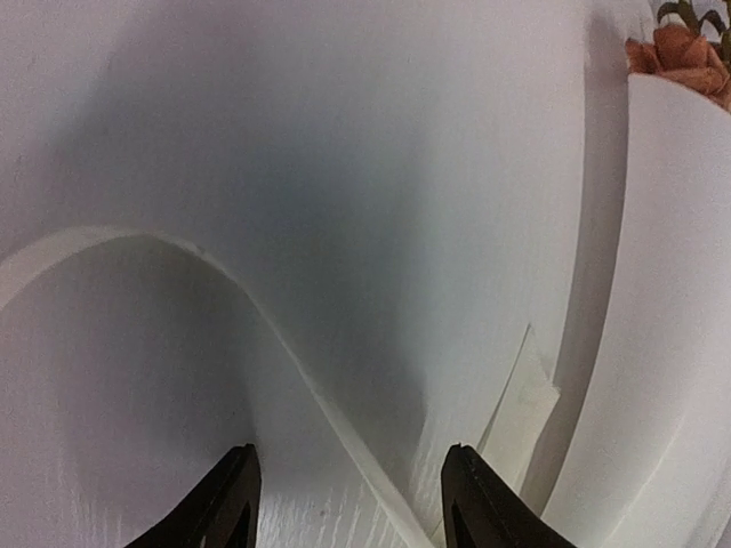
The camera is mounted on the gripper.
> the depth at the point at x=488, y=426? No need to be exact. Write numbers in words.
Twelve centimetres.
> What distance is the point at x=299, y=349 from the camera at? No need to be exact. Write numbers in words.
Ten centimetres.
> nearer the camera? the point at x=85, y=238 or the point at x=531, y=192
The point at x=85, y=238.
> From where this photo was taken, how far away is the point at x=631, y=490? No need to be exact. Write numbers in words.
Ten centimetres.
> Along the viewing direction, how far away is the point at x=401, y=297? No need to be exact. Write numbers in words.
Eleven centimetres.
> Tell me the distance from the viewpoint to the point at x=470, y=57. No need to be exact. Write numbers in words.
Twelve centimetres.
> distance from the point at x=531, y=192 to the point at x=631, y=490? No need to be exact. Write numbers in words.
Twelve centimetres.
